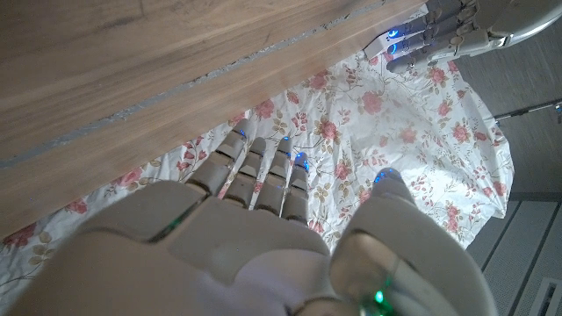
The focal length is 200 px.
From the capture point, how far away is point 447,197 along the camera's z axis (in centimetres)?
74.5

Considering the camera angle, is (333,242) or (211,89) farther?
(333,242)

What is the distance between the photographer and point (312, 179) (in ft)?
1.924

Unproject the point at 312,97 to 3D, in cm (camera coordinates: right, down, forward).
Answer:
(8.7, -19.4, 61.5)

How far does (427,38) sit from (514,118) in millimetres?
1934

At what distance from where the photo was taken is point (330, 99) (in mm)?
629

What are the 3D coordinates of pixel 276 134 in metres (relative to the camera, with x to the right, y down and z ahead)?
(-0.023, -0.081, 0.567)

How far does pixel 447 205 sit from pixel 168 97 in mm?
947

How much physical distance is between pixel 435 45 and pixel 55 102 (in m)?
0.445

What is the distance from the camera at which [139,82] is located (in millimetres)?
204

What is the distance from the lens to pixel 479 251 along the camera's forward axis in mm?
1451

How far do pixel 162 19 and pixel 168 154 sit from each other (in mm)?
381

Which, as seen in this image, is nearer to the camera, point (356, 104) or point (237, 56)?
point (237, 56)

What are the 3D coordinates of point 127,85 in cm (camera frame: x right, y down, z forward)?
(-15.8, -7.4, 19.9)

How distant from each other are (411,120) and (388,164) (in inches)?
7.87

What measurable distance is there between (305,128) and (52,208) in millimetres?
573

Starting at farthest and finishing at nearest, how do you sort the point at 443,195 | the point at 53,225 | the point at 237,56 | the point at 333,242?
the point at 443,195 > the point at 333,242 > the point at 53,225 > the point at 237,56

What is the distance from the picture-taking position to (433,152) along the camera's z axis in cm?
72.2

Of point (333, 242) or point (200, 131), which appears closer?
point (200, 131)

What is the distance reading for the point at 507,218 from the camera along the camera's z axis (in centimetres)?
156.7

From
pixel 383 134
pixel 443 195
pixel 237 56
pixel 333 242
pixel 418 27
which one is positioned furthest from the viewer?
pixel 443 195

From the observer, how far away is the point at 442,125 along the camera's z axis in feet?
2.582

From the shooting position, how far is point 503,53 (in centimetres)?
138.4
